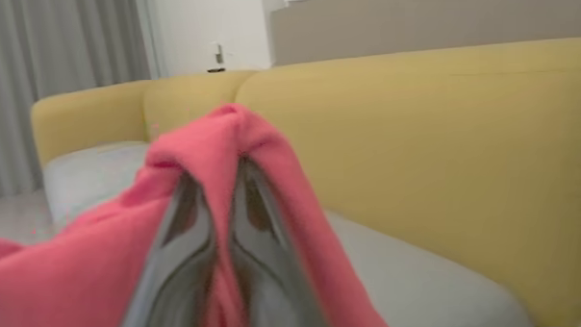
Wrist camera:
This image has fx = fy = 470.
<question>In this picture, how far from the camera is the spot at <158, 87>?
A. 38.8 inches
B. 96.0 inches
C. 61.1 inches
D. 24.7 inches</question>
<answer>B</answer>
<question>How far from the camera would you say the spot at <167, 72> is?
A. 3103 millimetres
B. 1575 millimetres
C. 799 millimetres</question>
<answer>A</answer>
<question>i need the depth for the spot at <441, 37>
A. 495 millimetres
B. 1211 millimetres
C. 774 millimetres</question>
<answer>B</answer>
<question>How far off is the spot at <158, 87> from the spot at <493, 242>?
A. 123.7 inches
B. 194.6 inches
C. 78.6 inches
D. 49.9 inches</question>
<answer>C</answer>
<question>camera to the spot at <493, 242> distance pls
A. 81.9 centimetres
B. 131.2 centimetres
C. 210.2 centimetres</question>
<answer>A</answer>
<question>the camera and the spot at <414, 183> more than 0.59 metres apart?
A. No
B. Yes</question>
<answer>B</answer>
